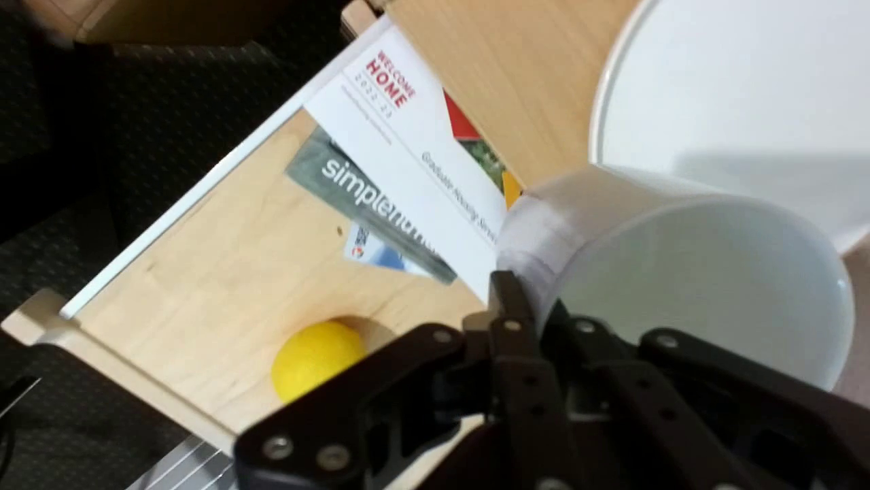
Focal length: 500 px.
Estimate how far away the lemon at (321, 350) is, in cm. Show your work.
Actual size ~ 6.8 cm
Endpoints: (272, 380), (354, 330)
Size in the image = sqrt((354 - 272)**2 + (380 - 330)**2) = 96 px
Depth = focal length * actual size / size in the image = 500 * 6.8 / 96 = 35.4 cm
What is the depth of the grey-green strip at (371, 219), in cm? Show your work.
Actual size ~ 13.0 cm
Endpoints: (300, 148), (423, 271)
Size in the image = sqrt((423 - 300)**2 + (271 - 148)**2) = 174 px
Depth = focal length * actual size / size in the image = 500 * 13.0 / 174 = 37.4 cm
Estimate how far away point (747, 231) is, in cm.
17.7
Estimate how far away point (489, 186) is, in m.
0.373
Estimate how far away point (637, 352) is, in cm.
12.3
